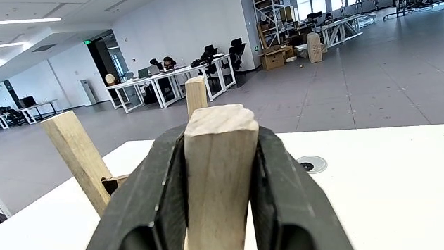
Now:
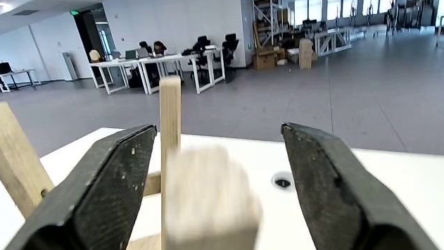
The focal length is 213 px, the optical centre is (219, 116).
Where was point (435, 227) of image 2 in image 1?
out of view
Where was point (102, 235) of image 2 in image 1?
on the gripper
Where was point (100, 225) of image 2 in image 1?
on the gripper
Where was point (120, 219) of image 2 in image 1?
on the gripper
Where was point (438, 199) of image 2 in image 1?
out of view
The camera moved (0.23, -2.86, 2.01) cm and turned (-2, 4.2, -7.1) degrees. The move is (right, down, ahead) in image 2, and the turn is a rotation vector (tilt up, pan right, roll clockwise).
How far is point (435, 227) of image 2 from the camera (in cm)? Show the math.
Same point in image 1: out of view, so can't triangulate
Depth ≈ 27.3 cm
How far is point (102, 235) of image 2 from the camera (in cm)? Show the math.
Same point in image 1: it moves with the camera, so can't triangulate
Depth ≈ 5.9 cm
